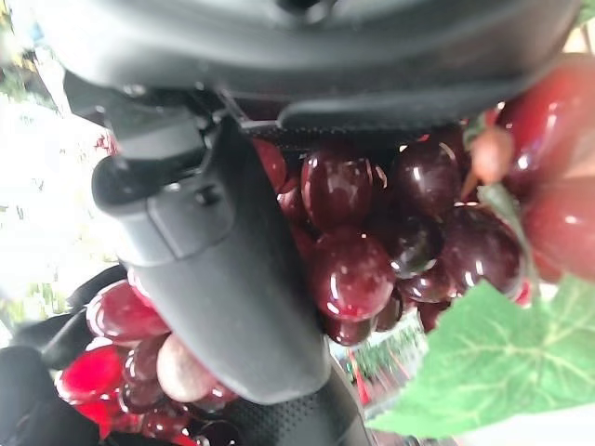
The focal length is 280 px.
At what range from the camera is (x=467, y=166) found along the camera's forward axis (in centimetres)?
8.3

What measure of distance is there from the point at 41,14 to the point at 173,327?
0.066 metres

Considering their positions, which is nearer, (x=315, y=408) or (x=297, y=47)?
(x=297, y=47)

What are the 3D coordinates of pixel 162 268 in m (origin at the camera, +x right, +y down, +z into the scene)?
(-0.029, 0.008, 0.062)

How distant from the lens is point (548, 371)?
0.069 m

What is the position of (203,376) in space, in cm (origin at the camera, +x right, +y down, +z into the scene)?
(-3.1, 5.0, 9.6)

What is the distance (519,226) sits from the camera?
76mm

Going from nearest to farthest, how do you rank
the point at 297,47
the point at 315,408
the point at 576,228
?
the point at 297,47 → the point at 576,228 → the point at 315,408

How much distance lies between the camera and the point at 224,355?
76 mm

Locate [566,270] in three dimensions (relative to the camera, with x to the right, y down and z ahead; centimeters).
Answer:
(7.1, 1.0, 7.1)

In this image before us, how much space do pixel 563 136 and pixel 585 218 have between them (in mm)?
21

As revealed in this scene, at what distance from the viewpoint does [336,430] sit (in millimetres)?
129

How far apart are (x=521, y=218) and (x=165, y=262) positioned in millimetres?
93

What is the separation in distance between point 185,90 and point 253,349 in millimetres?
64

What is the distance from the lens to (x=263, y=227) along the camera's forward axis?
68mm

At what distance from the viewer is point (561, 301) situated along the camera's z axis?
6.8 cm

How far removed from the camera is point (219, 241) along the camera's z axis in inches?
2.39

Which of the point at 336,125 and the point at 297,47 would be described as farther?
the point at 336,125

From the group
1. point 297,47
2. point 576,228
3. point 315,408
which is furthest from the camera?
point 315,408

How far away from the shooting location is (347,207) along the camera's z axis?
82 millimetres

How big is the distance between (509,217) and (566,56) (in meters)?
0.042

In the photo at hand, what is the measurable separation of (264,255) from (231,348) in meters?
0.028

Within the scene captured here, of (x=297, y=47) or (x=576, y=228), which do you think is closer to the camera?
(x=297, y=47)
